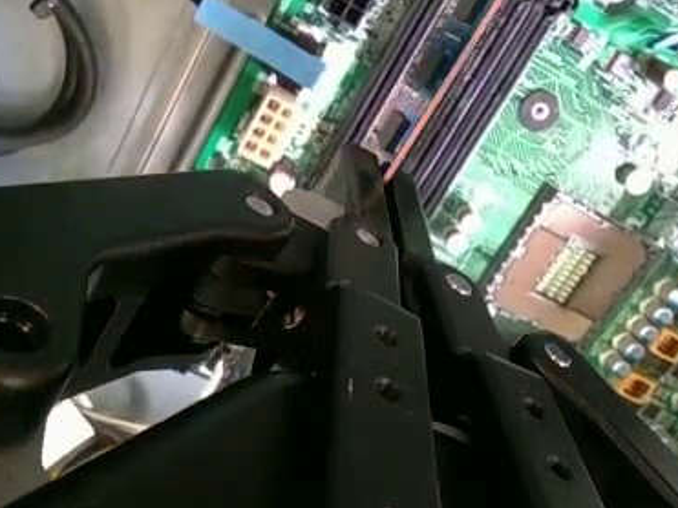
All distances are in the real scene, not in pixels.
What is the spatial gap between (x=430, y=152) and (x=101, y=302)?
13.2cm

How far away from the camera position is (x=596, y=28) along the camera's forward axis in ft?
0.651

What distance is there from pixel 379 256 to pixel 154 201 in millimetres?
39

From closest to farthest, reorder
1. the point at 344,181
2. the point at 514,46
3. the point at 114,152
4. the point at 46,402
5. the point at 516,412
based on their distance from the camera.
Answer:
the point at 46,402
the point at 516,412
the point at 344,181
the point at 514,46
the point at 114,152

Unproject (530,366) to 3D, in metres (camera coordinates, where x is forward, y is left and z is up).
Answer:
(0.112, -0.030, -0.017)

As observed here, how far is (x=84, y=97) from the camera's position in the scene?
0.665 feet

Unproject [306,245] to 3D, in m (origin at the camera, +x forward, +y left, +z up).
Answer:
(0.118, 0.005, 0.001)

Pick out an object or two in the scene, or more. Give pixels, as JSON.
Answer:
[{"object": "ram", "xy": [459, 35]}]

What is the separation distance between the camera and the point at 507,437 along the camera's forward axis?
0.084 m

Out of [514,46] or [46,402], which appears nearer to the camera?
[46,402]

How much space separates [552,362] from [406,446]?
0.047 m

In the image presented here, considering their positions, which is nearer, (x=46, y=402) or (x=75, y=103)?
(x=46, y=402)

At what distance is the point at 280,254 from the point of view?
0.112m

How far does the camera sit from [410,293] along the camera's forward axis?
12.2 cm

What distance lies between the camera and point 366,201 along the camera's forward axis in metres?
0.139

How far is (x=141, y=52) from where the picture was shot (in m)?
0.204

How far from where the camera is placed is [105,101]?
0.209 metres

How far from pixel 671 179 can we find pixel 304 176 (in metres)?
0.113
